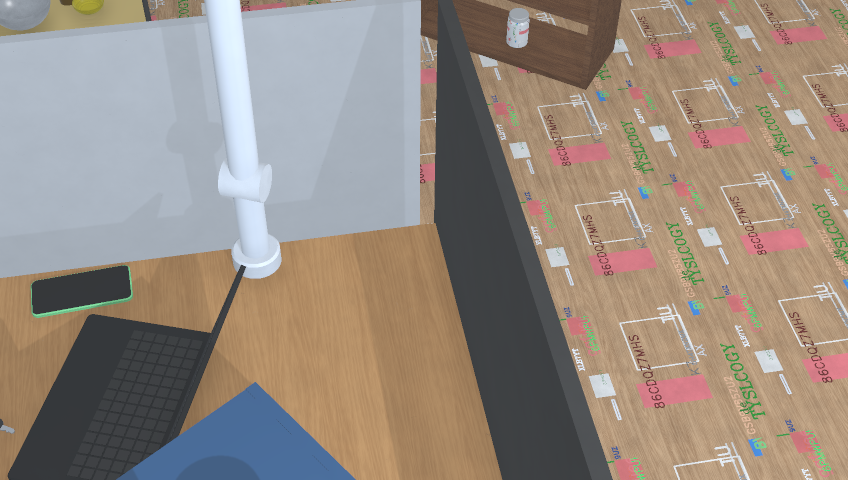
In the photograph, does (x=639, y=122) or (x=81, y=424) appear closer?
(x=81, y=424)

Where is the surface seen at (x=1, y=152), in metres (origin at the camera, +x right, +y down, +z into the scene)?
(-0.737, -0.153, 2.025)

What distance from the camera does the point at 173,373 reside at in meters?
1.740

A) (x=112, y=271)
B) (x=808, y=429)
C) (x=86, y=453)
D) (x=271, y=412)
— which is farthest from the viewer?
(x=808, y=429)

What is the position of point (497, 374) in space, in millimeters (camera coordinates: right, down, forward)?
(99, 181, 1565)

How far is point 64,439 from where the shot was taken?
1.661 meters

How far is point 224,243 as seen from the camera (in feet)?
7.507

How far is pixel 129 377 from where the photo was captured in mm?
1735

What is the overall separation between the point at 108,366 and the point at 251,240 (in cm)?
29.2

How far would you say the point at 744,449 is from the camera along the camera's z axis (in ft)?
8.041

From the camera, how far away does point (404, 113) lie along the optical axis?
6.977ft

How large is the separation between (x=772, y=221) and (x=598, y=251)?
0.459 m

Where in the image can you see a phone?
[81,291]

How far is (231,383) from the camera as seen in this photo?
1744mm

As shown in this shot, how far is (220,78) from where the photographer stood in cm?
161.2

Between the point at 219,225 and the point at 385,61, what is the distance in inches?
19.15

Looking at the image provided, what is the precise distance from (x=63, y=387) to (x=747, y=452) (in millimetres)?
1434

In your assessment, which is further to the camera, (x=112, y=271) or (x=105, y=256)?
(x=105, y=256)
